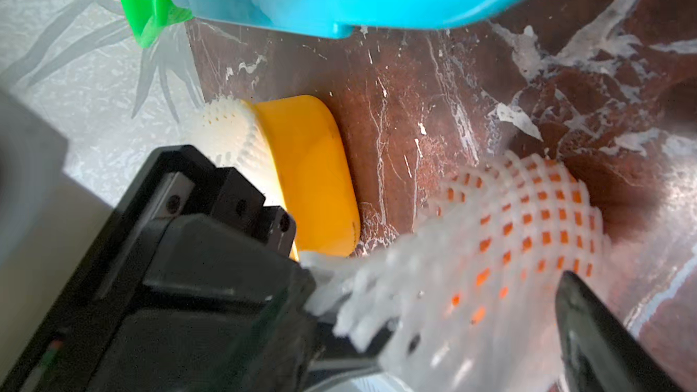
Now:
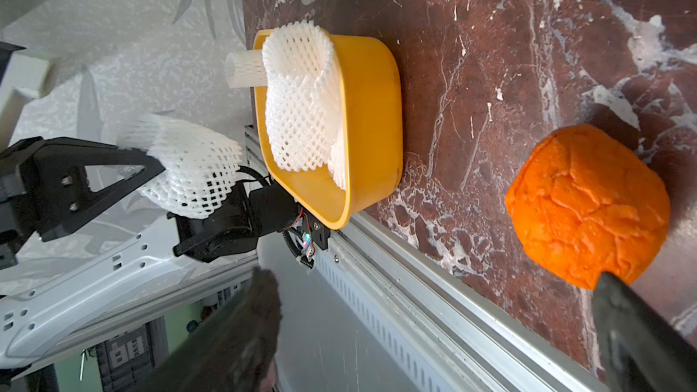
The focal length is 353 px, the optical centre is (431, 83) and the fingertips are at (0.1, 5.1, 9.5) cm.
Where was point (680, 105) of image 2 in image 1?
[568, 109]
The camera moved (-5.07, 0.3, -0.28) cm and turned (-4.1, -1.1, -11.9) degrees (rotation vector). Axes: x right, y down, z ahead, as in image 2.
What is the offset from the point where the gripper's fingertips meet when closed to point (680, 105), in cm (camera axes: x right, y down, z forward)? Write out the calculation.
Match in image 1: (568, 109)
Lens distortion: small
Corrected for the turn = (568, 109) rotated by (4.1, 1.1, 11.9) degrees = (569, 112)
Disparity in x = 569 - 680 = -111 px
Pixels from centre = 569 - 431 = 138 px
Depth = (focal length · move right - pixels from centre · move ahead) / disparity = (353 · (-5.07) - 138 · (-0.28)) / (-111) = (-1789.71 - (-38.64)) / (-111) = -1751.07 / (-111) = 15.8 cm
Right of the camera = (x - centre x) · depth / focal length = (680 - 431) · 15.8 / 353 = 11.1 cm
Down from the camera = (y - centre y) · depth / focal length = (105 - 83) · 15.8 / 353 = 1.0 cm
Offset = (right, down, depth) - fingertips = (11.1, 1.0, 15.8) - (0.1, 5.1, 9.5) = (11.0, -4.1, 6.3) cm
If I closed now, would that point be between the fingertips? no
